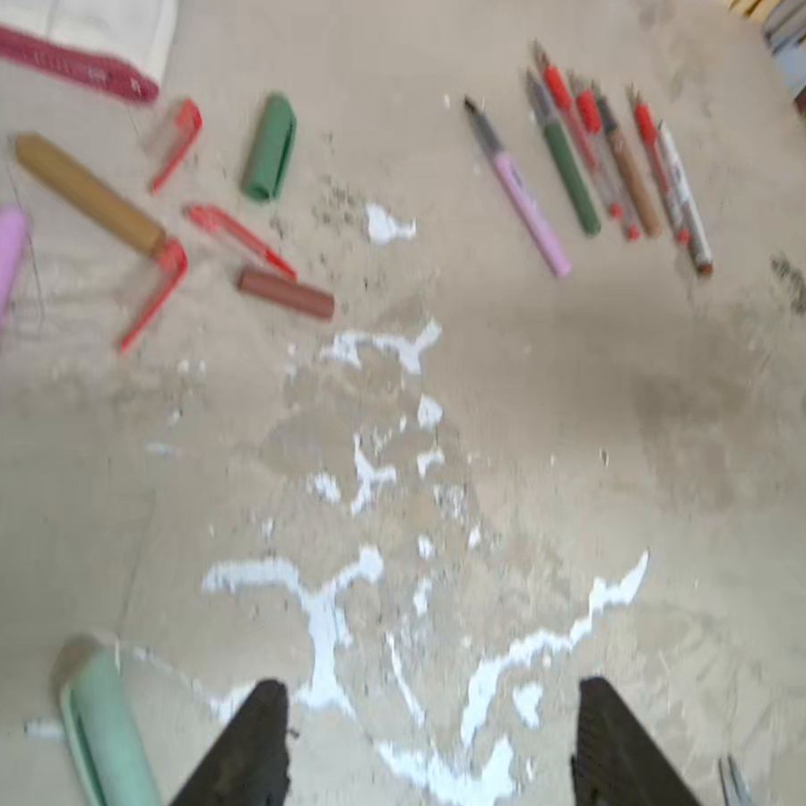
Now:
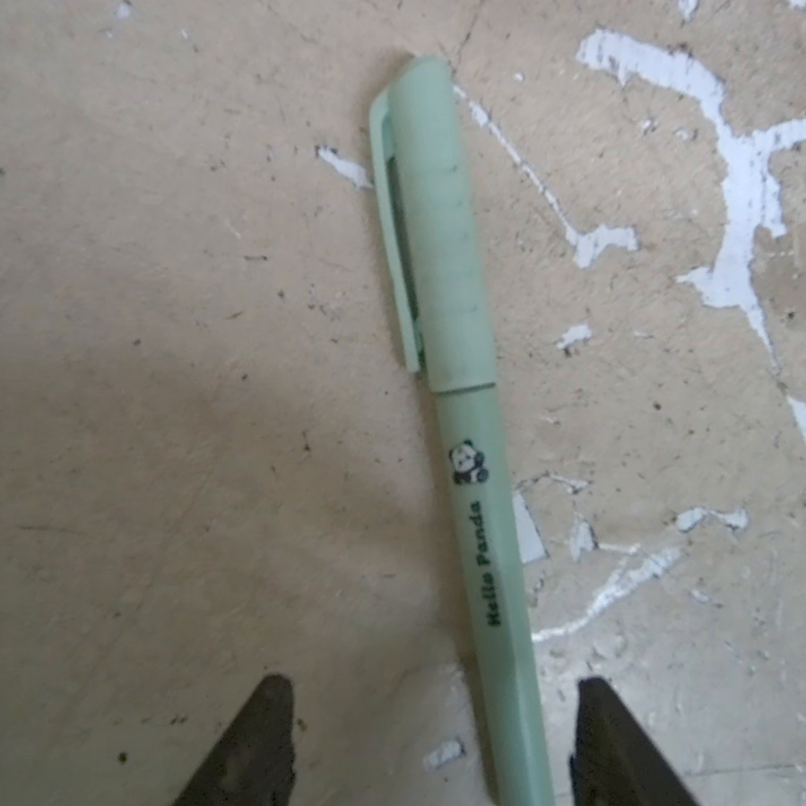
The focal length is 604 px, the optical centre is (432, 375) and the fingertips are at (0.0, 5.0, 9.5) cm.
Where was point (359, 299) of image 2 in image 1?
out of view
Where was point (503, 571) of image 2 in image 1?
out of view
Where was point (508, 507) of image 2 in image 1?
out of view
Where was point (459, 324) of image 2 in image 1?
out of view
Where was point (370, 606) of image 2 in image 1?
out of view
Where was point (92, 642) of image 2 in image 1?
out of view
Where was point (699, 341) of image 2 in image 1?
[310, 734]
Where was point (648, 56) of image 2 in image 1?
[248, 569]
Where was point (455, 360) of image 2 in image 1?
out of view
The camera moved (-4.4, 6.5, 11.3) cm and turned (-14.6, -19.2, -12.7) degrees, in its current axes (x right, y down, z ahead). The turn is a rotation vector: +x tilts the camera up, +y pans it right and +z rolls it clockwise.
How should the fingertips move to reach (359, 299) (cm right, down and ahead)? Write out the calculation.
In image 1: out of view, so can't triangulate
Depth by eye ≈ 11.7 cm
Right of the camera = (x - centre x) * depth / focal length = (359 - 432) * 11.7 / 604 = -1.4 cm
Down from the camera = (y - centre y) * depth / focal length = (299 - 375) * 11.7 / 604 = -1.5 cm
Offset = (right, down, depth) - fingertips = (-1.4, -1.5, 11.7) - (0.0, 5.0, 9.5) = (-1.4, -6.5, 2.2) cm
Between the fingers? no
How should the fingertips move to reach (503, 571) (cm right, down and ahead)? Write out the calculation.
In image 1: out of view, so can't triangulate
Depth by eye ≈ 11.0 cm
Right of the camera ≈ 1.3 cm
Down from the camera ≈ 3.3 cm
Offset = (right, down, depth) - fingertips = (1.3, 3.3, 11.0) - (0.0, 5.0, 9.5) = (1.3, -1.7, 1.5) cm
Between the fingers? no
